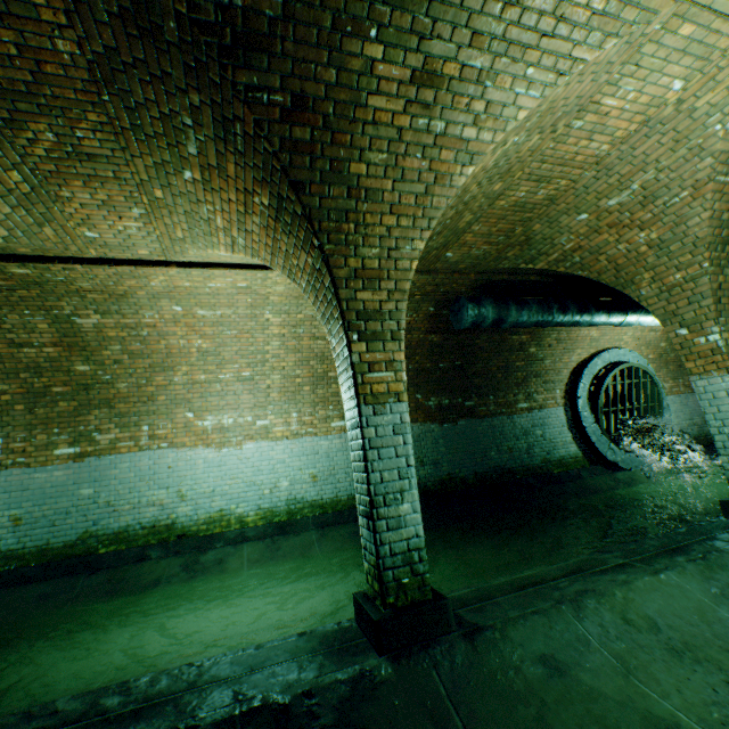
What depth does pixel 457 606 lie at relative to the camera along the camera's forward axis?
3209 millimetres

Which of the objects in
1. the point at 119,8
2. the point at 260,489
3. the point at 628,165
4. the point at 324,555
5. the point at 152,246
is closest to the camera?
the point at 119,8

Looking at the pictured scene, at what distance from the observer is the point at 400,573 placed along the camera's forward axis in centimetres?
287

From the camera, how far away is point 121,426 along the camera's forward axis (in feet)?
22.3

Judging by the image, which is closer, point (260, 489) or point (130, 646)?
point (130, 646)

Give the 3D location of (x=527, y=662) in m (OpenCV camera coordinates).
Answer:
(1.14, 2.09, 2.55)

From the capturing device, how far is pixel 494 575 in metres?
4.66

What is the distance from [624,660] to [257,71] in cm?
480

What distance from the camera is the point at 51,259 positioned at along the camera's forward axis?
477cm

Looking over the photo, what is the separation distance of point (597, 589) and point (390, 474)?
6.97 ft

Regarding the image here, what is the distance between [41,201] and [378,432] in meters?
4.23

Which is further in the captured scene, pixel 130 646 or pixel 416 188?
pixel 130 646

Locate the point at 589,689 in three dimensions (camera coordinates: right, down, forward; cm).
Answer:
(147, 212, 238)

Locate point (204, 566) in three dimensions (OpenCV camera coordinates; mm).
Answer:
(-2739, 3460, 6238)

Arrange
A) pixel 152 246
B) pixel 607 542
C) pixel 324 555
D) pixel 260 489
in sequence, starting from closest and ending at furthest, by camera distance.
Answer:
pixel 152 246 < pixel 607 542 < pixel 324 555 < pixel 260 489

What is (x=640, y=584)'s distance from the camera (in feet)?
10.6

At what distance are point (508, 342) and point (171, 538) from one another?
856cm

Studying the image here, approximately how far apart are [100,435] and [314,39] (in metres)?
7.11

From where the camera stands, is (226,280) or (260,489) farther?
(260,489)

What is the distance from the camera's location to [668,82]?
3.36 meters

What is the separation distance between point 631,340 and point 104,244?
12.8 metres

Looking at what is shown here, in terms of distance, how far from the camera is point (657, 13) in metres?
2.73

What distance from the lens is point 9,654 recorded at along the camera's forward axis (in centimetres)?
447
